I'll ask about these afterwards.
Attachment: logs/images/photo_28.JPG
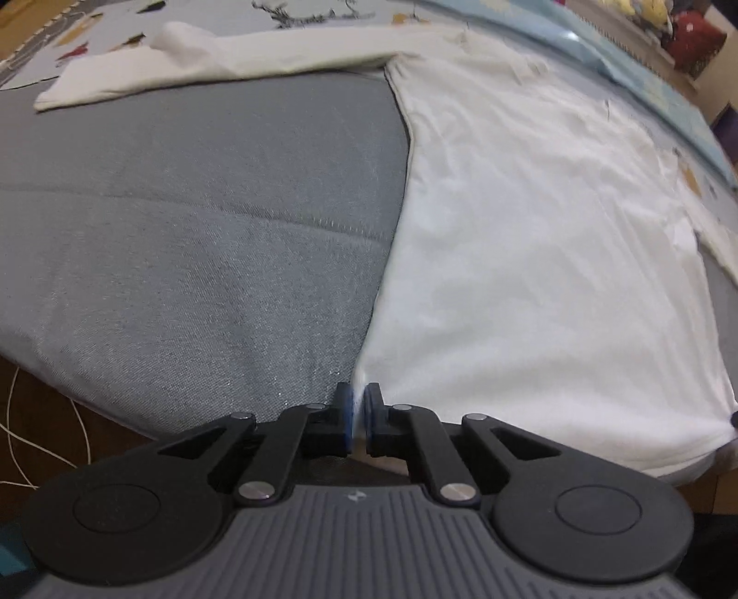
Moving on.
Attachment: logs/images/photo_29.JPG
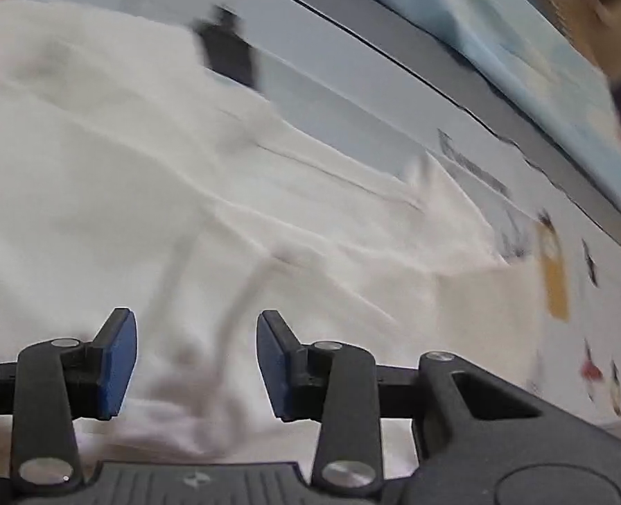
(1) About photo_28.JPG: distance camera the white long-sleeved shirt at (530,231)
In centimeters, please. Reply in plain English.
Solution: 23.1 cm, roughly.
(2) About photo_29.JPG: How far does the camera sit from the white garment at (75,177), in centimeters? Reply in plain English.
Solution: It's 22.2 cm away.
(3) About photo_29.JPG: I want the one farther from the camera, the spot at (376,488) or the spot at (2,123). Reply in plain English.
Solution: The spot at (2,123) is farther.
